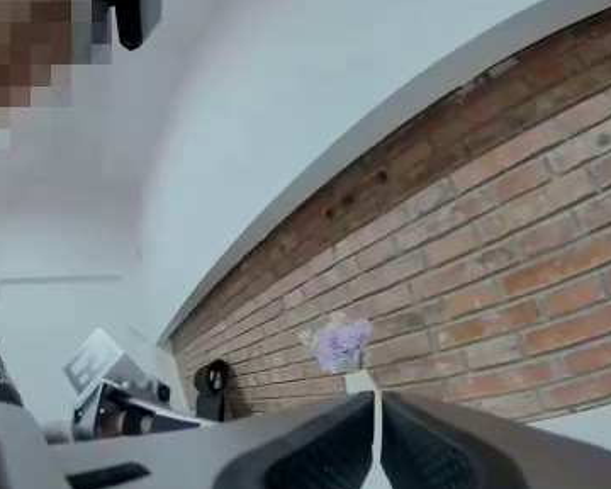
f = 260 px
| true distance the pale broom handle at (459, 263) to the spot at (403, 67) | Not in the image |
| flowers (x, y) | (341, 343) |
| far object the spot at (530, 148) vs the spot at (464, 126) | The spot at (464, 126) |
